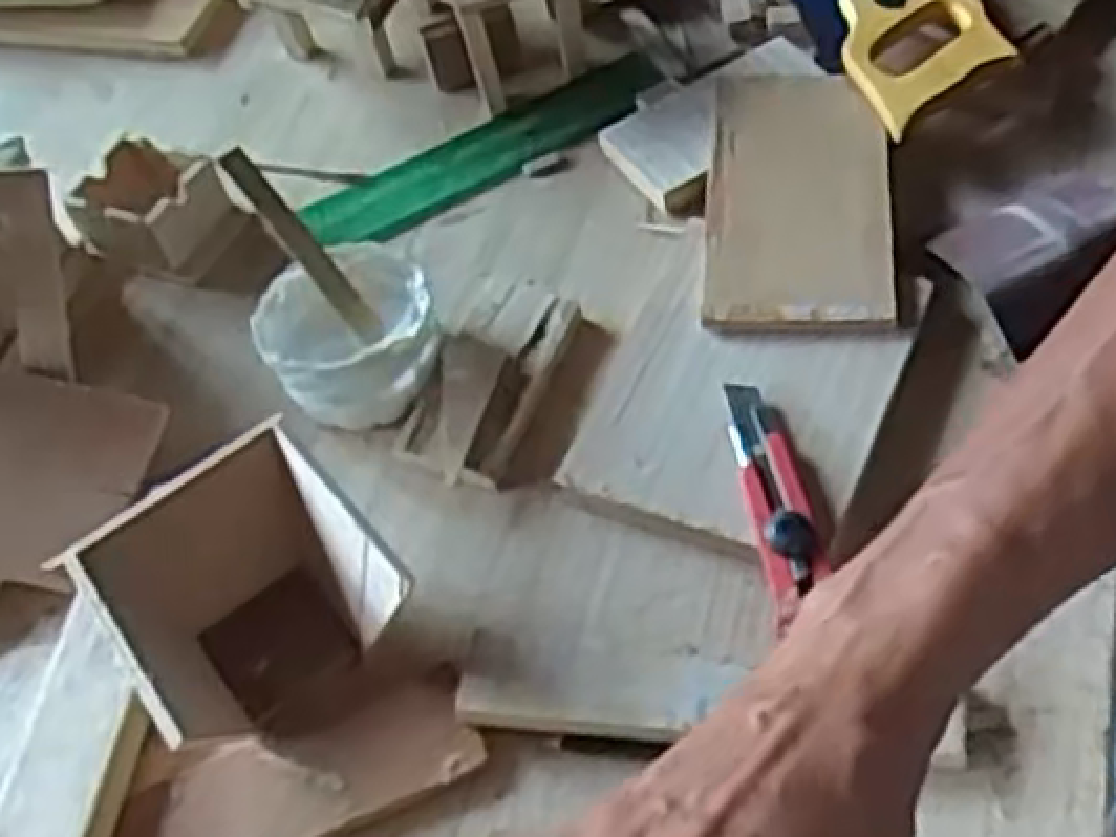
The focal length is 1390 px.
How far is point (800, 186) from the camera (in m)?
0.784
